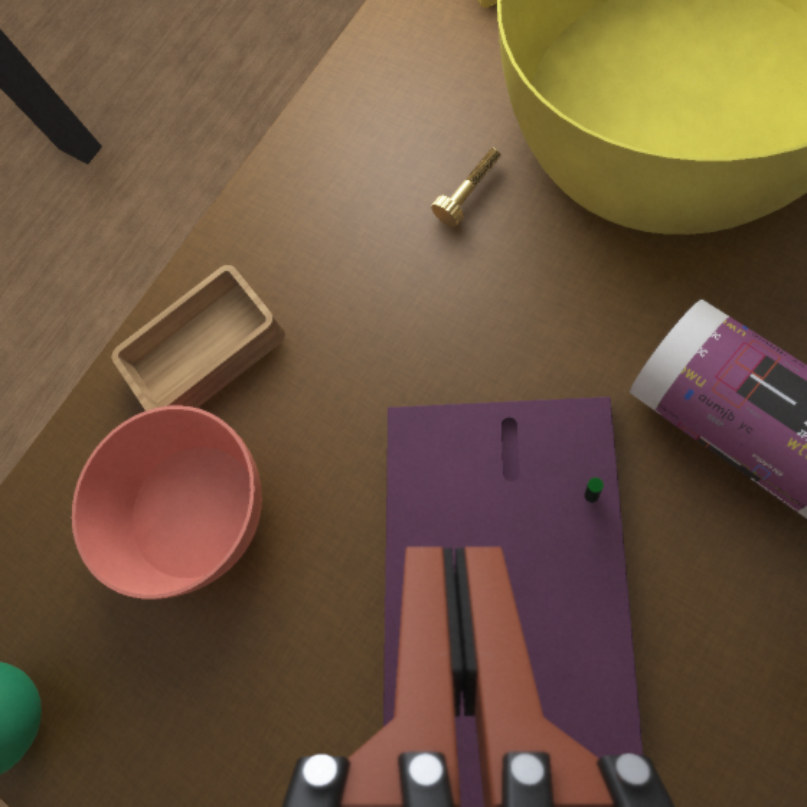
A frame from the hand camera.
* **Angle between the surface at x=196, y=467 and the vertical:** 90°
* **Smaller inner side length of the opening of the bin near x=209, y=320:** 4.5 centimeters
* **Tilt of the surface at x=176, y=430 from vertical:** 19°
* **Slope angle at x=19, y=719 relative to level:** 79°
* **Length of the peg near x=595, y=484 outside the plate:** 2.6 centimeters
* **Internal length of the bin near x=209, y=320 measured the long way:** 8.2 centimeters
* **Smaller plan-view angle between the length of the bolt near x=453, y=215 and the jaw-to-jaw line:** 51°
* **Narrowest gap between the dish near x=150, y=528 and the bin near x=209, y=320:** 0.9 centimeters
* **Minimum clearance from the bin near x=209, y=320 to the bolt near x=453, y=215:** 11.4 centimeters
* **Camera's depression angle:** 69°
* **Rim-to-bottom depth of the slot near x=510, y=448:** 0.5 centimeters
